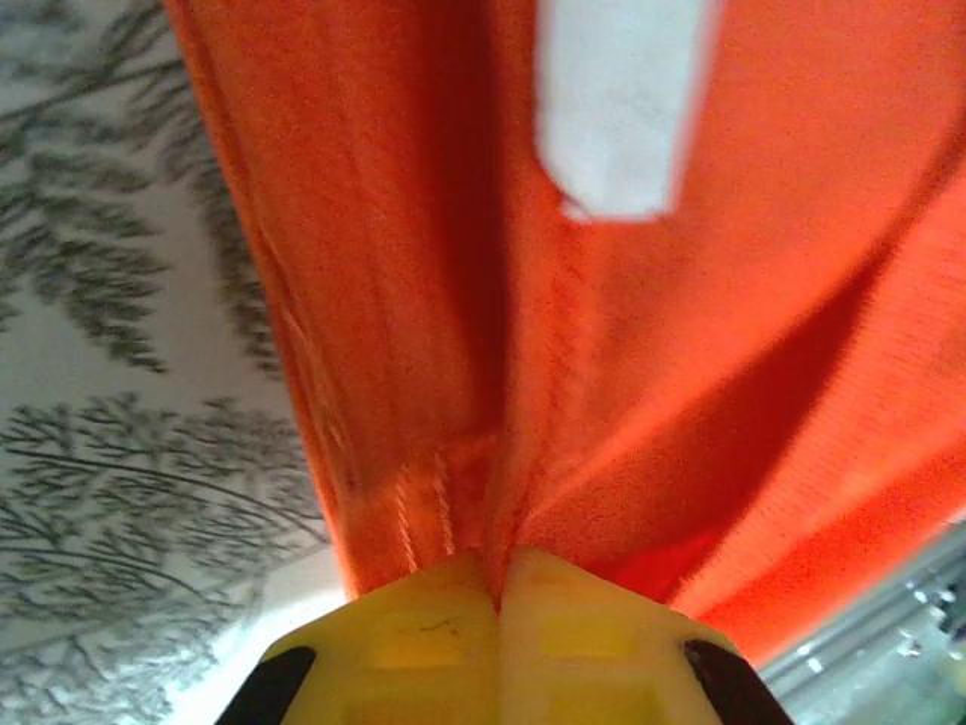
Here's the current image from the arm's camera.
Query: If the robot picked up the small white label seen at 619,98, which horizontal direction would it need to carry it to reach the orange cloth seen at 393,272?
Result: left
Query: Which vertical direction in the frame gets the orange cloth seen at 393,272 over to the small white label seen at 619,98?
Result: up
